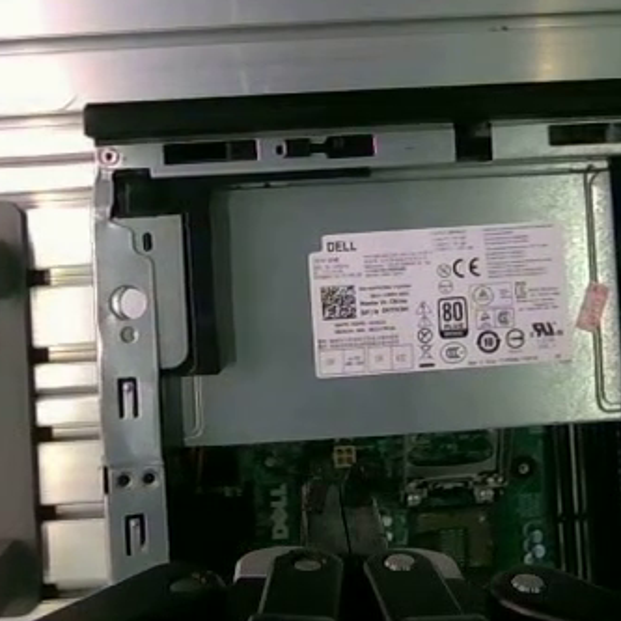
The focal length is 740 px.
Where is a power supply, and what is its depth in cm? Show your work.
Pixel: (392, 323)
Opposite edges: (215, 312), (611, 287)
Size in the image = √((611 - 215)² + (312 - 287)²) = 397 px
True size ≈ 12.0 cm
Depth = focal length · true size / size in the image = 740 · 12.0 / 397 = 22.4 cm
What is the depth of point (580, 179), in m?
0.224
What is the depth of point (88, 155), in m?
0.380
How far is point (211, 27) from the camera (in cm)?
38.4
